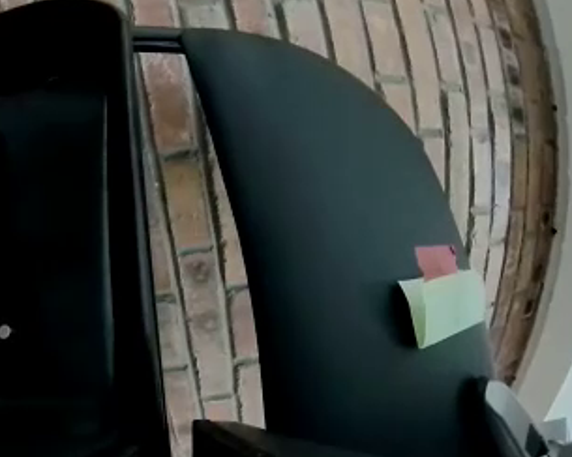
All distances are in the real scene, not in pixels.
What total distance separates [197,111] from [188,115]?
1.2 cm

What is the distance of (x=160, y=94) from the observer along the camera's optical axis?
30.0 centimetres

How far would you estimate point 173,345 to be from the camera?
350mm

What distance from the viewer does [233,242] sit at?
0.354 meters

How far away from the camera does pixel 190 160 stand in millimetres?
322

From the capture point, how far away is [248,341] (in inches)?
15.12

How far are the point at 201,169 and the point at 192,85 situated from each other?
10.0 cm

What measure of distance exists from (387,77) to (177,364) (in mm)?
492

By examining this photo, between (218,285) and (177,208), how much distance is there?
0.113 metres

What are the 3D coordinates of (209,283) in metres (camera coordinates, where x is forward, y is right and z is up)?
(0.352, -0.096, -0.070)

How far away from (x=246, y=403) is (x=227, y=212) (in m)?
0.305

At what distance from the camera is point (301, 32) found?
0.345 m

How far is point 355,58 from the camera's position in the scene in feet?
1.222

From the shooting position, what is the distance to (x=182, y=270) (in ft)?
1.110

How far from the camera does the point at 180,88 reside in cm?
30.7

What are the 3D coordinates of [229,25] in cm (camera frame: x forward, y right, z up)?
(31.5, -4.8, 24.5)

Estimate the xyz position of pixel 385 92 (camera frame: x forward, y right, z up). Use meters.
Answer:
(0.392, 0.138, 0.179)
